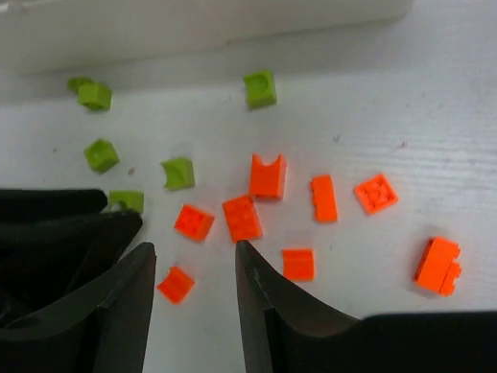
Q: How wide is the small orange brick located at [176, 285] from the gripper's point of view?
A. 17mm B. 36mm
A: A
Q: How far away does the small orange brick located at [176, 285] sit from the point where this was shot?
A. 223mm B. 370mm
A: A
